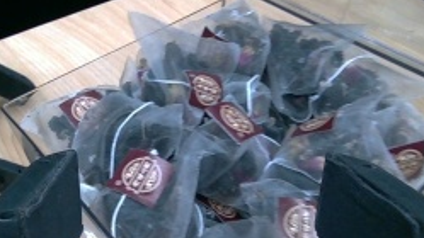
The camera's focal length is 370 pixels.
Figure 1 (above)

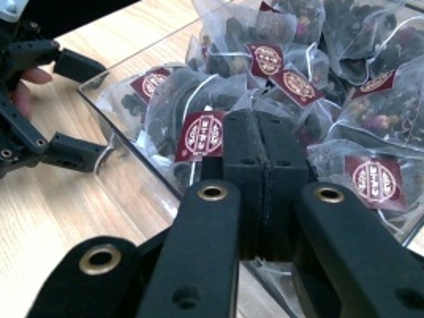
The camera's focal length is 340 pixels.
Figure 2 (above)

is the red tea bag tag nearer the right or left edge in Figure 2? right
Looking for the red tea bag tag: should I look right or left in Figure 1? left
